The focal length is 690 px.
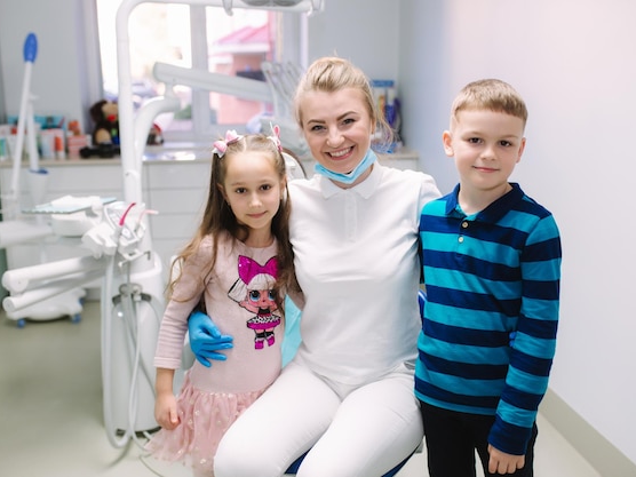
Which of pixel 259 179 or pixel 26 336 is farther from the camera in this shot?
pixel 26 336

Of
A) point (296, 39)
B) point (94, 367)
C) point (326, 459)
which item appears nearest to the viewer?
point (326, 459)

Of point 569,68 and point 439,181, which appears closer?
point 569,68

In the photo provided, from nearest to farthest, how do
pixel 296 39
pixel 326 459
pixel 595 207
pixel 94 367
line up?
pixel 326 459 → pixel 595 207 → pixel 94 367 → pixel 296 39

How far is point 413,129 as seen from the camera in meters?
3.74

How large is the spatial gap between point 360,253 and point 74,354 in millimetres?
2082

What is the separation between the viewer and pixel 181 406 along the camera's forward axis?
149 cm

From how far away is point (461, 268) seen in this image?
1.24m

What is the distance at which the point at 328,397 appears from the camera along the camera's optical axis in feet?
4.60

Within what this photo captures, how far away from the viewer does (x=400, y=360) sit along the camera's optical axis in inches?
57.1

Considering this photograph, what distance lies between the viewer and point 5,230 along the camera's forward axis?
2.46 meters

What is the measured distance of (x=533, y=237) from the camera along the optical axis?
1144 mm

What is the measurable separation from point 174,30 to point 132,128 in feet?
6.80

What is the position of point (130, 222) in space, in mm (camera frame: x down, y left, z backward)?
(-48, 556, -2047)

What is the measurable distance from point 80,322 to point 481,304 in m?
2.72

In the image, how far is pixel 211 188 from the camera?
1471 mm

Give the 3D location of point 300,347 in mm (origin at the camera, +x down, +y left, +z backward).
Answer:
(243, 40, -1531)

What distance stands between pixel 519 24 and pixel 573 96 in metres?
0.46

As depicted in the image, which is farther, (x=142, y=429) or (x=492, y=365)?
(x=142, y=429)

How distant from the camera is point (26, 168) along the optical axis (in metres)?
3.46

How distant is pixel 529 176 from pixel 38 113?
8.72 feet

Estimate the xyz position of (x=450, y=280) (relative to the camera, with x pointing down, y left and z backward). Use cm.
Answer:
(8, -24, -126)

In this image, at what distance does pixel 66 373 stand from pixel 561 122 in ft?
7.12
